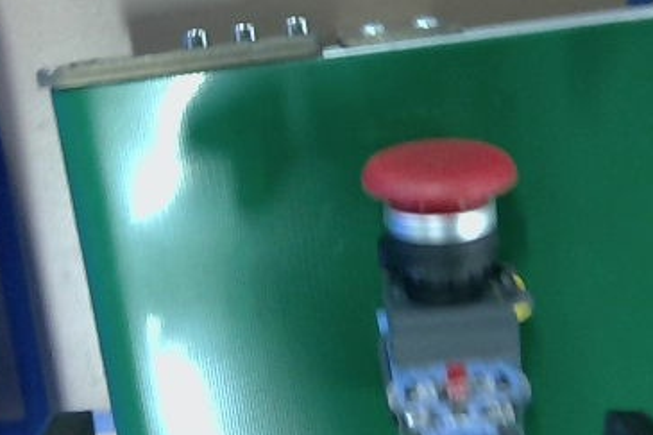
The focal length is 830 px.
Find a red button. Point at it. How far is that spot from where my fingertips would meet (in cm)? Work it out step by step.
Where the fingertips would meet: at (357, 428), depth ≈ 16.0 cm
Red button: at (428, 176), depth ≈ 22.3 cm
Forward = object depth - fingertip depth = 22.3 - 16.0 = 6.3 cm
Right of the fingertips ≈ 2.4 cm
Down from the fingertips ≈ -4.5 cm
Distance = √(forward² + right² + down²) = √(6.3² + 2.4² + (-4.5)²) = 8.1 cm
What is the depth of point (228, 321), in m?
0.24
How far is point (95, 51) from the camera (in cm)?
30.1
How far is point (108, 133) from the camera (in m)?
0.23
